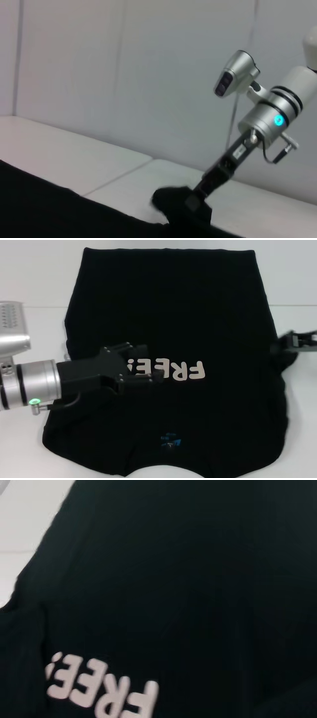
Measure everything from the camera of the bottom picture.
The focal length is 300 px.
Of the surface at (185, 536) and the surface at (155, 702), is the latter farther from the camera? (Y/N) N
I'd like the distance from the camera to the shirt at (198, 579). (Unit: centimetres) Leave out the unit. 36.1
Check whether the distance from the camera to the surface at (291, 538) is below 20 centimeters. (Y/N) N
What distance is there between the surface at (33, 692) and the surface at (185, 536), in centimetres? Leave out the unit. 28.2
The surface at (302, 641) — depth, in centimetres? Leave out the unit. 27.2
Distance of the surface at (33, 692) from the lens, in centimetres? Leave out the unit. 38.4
